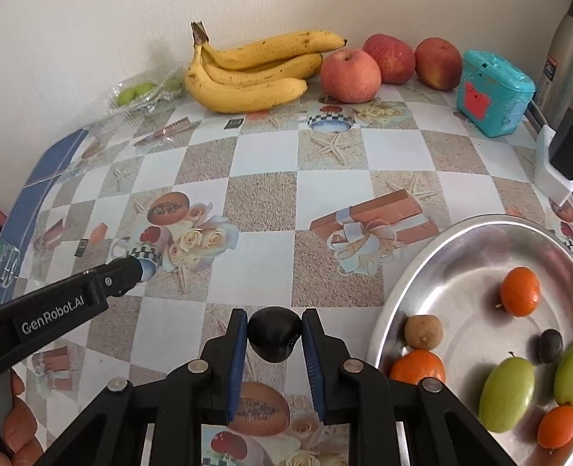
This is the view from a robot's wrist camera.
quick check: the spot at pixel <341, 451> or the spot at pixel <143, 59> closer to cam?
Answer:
spot at pixel <341, 451>
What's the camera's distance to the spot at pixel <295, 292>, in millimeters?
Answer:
185
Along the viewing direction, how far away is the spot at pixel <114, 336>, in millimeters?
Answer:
187
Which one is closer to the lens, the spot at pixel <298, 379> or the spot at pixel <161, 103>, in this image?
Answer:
spot at pixel <298, 379>
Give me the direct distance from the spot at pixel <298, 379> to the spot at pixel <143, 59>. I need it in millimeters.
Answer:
528
